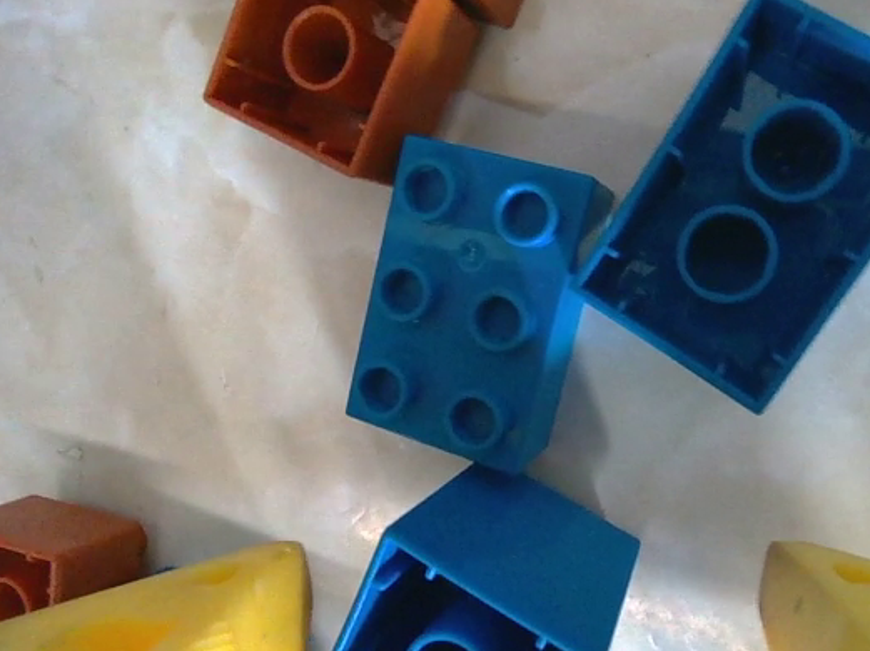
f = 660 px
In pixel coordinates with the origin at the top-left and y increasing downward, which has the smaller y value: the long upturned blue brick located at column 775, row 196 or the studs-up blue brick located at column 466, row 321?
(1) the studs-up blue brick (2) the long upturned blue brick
(2)

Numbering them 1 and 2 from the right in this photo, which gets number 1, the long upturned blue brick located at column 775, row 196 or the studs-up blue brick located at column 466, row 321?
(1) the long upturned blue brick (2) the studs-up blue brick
(1)

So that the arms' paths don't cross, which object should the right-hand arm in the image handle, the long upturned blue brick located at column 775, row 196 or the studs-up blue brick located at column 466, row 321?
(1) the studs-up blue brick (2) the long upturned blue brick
(2)

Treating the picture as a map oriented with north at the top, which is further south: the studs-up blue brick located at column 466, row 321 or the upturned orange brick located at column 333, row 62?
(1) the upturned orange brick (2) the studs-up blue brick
(2)

